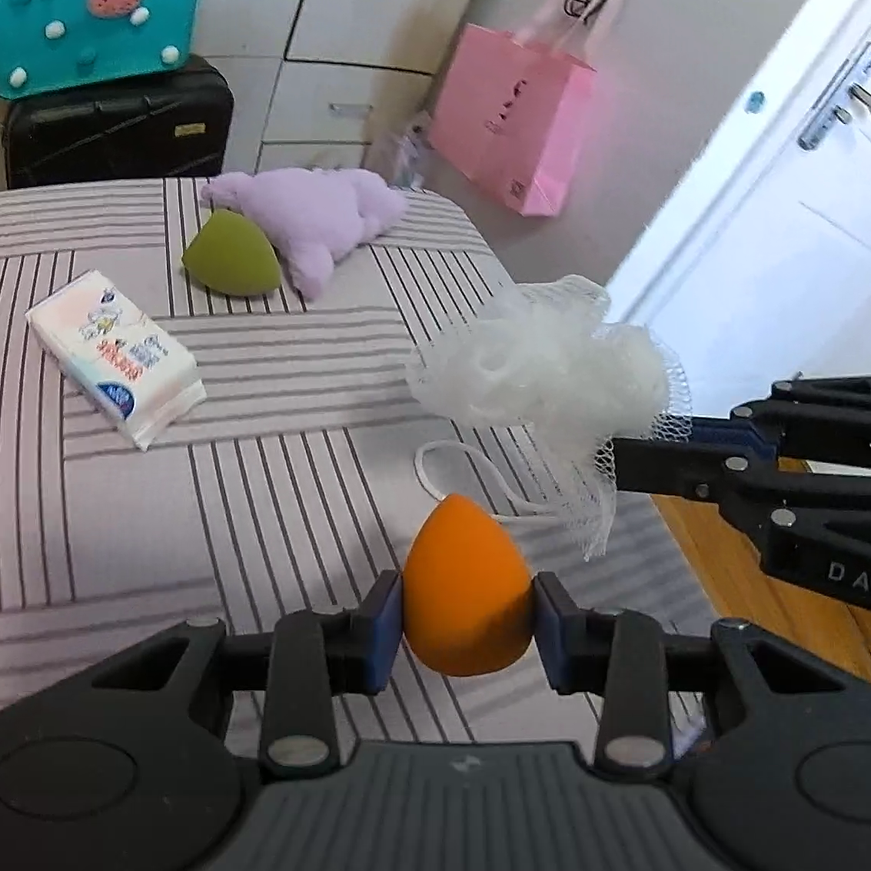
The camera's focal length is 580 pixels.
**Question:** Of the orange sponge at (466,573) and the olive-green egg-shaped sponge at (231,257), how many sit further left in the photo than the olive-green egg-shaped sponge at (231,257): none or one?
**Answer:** none

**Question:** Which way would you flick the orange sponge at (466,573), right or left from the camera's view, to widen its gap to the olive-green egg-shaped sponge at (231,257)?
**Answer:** right

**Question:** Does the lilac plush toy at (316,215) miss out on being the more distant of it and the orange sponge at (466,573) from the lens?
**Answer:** no

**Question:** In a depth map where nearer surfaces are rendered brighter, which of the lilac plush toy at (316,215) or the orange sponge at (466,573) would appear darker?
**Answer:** the lilac plush toy

